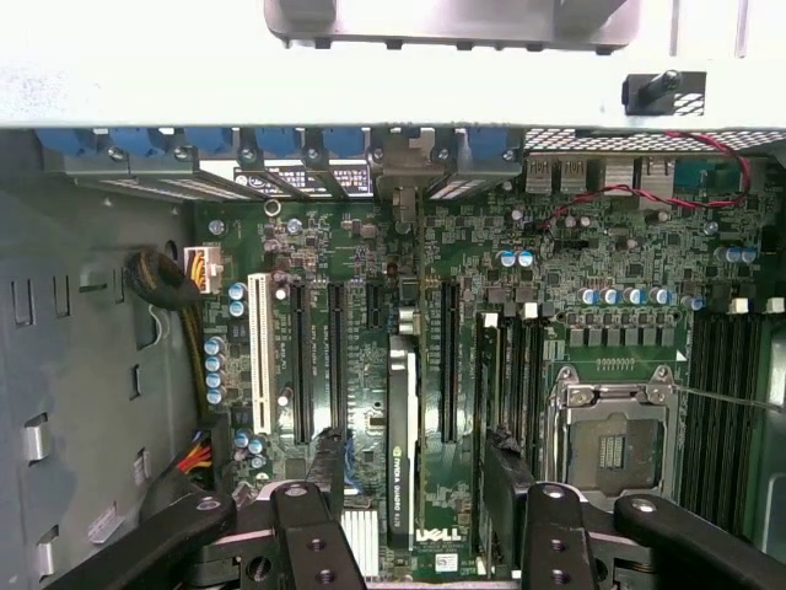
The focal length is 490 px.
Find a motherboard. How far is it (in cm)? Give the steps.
Pixel: (473, 325)
Endpoints: (211, 406), (761, 338)
Apparent span = √((761 - 211)² + (406 - 338)²) = 554 px
True span ≈ 31.2 cm
Distance = focal length · true span / apparent span = 490 · 31.2 / 554 = 27.6 cm
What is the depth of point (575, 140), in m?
0.206
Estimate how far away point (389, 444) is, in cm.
20.3
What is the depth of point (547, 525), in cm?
9.0
